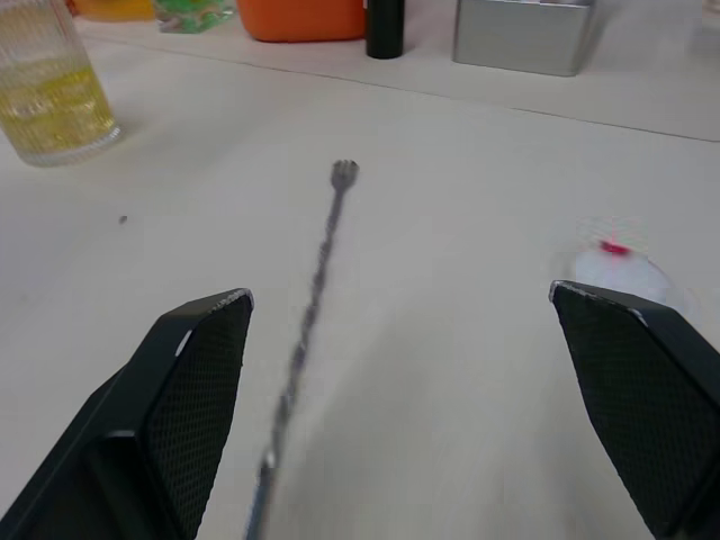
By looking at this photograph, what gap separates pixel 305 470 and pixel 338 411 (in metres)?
0.02

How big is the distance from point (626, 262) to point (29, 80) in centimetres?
34.6

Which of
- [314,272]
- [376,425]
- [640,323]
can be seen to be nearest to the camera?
[640,323]

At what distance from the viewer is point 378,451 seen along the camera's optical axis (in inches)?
5.51

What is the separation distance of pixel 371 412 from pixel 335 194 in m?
0.13

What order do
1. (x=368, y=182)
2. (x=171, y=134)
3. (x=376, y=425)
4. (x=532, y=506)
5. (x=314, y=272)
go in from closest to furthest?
(x=532, y=506) < (x=376, y=425) < (x=314, y=272) < (x=368, y=182) < (x=171, y=134)

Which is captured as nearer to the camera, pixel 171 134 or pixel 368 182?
pixel 368 182

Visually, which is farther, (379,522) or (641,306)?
(379,522)

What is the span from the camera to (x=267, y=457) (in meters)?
0.14

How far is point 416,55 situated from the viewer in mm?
424

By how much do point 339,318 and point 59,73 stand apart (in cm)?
25.2

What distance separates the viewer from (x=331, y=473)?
0.445ft

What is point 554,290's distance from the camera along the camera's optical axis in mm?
103

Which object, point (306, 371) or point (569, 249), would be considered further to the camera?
point (569, 249)

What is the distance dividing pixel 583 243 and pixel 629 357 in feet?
0.49

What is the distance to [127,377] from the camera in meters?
0.06

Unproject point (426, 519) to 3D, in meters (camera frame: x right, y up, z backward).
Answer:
(0.019, -0.071, -0.124)

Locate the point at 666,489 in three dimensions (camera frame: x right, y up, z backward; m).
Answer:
(0.047, -0.033, -0.066)

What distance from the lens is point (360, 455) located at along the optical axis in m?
0.14

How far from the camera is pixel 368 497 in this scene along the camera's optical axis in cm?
13.0

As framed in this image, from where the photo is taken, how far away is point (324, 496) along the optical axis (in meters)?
0.13

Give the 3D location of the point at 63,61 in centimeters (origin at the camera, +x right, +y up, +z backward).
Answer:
(-18.7, 13.2, -27.9)
